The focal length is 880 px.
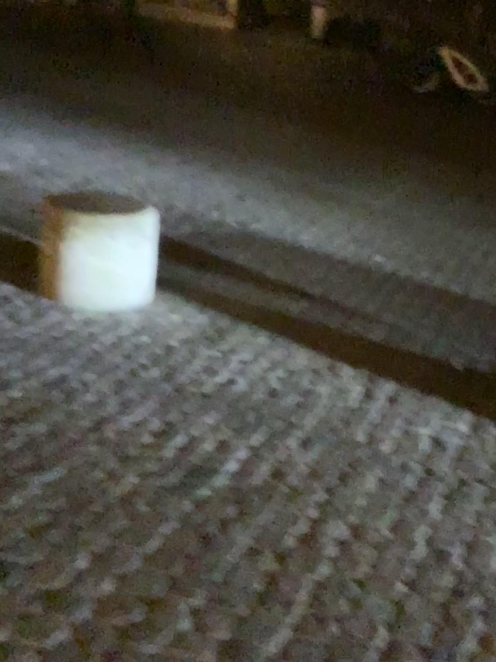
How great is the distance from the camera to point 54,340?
352cm

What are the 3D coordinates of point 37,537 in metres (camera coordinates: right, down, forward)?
(-0.53, 0.52, 2.28)

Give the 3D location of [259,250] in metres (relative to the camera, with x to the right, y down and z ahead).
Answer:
(0.06, -0.46, 4.98)

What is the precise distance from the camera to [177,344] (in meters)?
3.63

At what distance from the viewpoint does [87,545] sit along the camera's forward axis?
2272 millimetres

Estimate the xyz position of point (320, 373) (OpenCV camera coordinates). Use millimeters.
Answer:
(293, 170, 3542)

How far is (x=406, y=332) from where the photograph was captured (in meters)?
4.06

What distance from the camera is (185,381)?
331 cm

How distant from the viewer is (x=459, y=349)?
3.93 metres

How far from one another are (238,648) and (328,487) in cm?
81

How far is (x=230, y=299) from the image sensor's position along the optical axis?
4204 millimetres

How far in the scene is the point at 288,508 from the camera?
256 centimetres

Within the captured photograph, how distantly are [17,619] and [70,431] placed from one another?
91 centimetres

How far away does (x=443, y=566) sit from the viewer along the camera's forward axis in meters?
2.37

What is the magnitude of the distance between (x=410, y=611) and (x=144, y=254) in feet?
7.27
